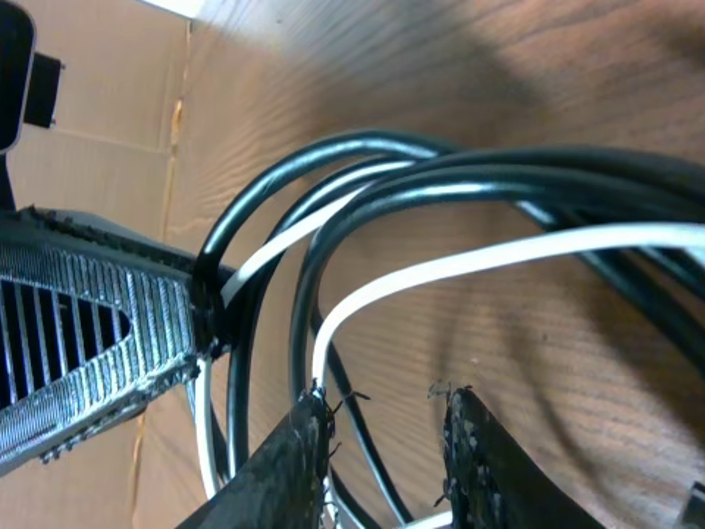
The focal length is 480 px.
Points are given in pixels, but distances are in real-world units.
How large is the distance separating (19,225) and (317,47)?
245 mm

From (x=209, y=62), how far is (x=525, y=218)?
1.891 ft

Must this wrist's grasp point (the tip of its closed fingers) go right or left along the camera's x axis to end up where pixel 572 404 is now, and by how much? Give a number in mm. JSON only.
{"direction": "right", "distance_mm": 54}

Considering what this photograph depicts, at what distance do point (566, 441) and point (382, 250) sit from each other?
4.45 inches

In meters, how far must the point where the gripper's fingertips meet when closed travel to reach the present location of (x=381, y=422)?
0.11

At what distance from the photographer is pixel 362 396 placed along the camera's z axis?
21.3cm

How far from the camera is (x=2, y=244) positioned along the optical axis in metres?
0.10

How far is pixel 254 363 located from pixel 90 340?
250 mm

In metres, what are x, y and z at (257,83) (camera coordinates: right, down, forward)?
(-0.081, -0.157, 0.415)

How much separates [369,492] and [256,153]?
28.3cm

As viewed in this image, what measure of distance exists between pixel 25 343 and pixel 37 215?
3.9 centimetres

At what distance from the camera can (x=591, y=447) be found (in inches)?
4.68

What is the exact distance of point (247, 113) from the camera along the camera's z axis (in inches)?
16.96

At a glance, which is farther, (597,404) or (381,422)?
(381,422)

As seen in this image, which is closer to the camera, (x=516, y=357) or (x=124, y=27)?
(x=516, y=357)

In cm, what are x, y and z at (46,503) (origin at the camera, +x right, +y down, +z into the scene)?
(-41.7, 32.6, 66.7)

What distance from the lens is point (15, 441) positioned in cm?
9.9

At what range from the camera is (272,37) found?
1.288 feet

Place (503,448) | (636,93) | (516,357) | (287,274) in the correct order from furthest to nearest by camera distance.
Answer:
(287,274) → (516,357) → (636,93) → (503,448)

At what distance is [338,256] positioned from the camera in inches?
9.80

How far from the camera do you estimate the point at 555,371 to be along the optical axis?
130 mm

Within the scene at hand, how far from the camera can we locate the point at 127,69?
717 millimetres

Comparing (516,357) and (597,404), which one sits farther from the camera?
(516,357)

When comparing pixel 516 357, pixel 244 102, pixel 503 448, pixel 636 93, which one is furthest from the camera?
pixel 244 102

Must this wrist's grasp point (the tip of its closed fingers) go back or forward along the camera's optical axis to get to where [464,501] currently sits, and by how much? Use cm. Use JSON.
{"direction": "back", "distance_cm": 1.7}

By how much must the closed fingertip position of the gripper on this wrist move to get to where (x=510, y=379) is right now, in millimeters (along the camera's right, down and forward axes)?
(44, 1, 49)

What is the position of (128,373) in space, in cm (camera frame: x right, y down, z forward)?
(-4.3, 2.1, 9.4)
